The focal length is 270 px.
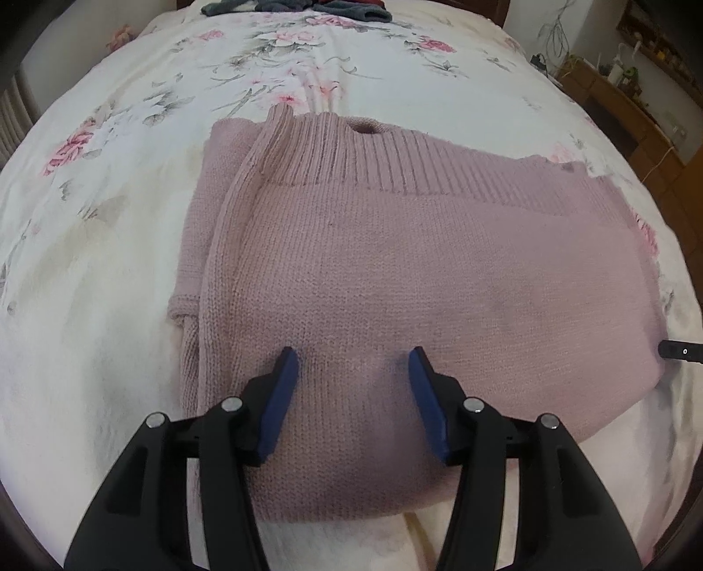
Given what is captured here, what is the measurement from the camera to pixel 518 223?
0.172 m

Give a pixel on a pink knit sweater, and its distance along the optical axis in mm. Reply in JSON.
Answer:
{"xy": [395, 263], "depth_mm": 142}

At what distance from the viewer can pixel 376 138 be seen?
0.188 m

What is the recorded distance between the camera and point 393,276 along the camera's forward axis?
0.138m

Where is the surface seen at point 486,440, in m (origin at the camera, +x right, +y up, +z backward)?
(0.037, -0.042, -0.060)

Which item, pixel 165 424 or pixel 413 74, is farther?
pixel 413 74

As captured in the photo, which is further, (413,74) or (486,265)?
(413,74)

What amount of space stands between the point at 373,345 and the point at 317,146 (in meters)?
0.144

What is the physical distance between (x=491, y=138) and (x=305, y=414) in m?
0.324

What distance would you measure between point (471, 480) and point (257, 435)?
59 mm

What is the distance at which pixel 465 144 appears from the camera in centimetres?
23.4

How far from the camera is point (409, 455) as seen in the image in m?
0.100

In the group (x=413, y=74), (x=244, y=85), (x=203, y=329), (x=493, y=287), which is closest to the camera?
(x=203, y=329)

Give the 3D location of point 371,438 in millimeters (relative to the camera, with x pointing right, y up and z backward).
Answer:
(8, -63, -102)

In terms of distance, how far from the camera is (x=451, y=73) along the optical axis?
0.335m

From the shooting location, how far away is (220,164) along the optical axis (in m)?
0.153

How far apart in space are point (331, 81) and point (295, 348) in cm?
30.5

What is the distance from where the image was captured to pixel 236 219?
136 mm

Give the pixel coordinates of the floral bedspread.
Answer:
(110, 263)
